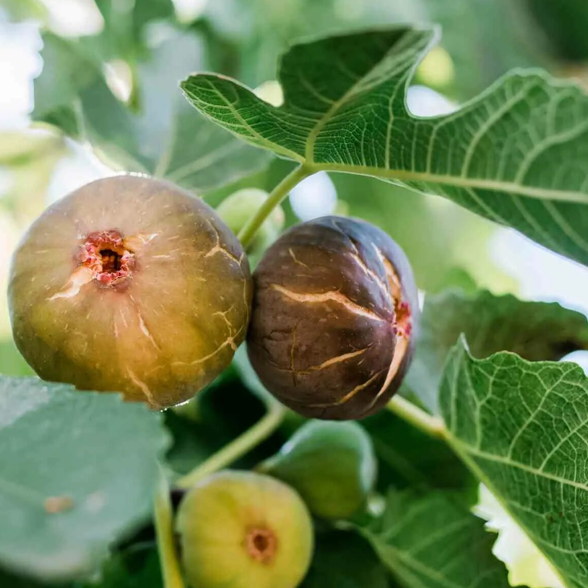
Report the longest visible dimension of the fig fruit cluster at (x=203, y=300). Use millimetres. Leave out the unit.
76

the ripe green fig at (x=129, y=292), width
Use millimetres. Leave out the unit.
44

